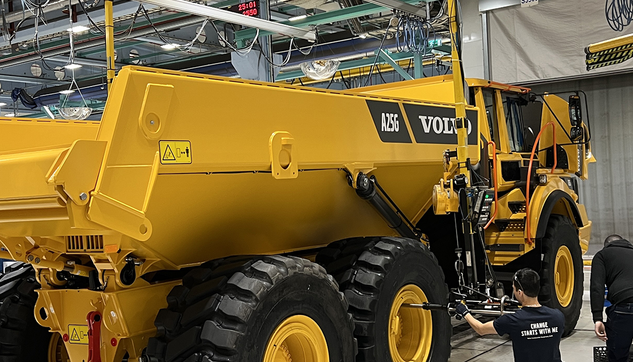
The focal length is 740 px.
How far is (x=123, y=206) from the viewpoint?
3.72 metres

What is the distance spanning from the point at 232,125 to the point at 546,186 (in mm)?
4620

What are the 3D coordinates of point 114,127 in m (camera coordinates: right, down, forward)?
(-1.01, -0.27, 3.68)

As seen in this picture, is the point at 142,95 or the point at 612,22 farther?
the point at 612,22

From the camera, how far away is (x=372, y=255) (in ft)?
17.5

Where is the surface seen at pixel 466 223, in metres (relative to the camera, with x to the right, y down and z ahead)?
(1.26, 0.36, 6.25)

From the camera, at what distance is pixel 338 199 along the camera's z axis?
540 cm

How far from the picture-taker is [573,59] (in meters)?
14.4

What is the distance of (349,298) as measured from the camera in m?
5.17

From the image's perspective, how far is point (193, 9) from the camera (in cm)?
916

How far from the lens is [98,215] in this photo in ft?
11.8

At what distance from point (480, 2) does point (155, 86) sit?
497 inches

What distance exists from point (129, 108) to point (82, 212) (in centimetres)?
58

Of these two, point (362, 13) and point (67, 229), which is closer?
point (67, 229)

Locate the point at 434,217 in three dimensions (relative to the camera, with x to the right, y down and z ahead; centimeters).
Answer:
(114, 35, 719)

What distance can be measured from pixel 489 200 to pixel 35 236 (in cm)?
377

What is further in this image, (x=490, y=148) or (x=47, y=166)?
(x=490, y=148)

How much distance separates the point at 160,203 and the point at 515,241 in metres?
4.56

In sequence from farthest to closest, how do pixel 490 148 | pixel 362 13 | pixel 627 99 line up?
pixel 627 99, pixel 362 13, pixel 490 148

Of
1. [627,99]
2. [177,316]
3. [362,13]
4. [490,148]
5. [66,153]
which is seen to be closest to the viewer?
[66,153]

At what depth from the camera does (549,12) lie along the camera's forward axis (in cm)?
1456

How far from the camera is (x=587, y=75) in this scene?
14.5 meters

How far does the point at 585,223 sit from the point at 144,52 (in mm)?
13855
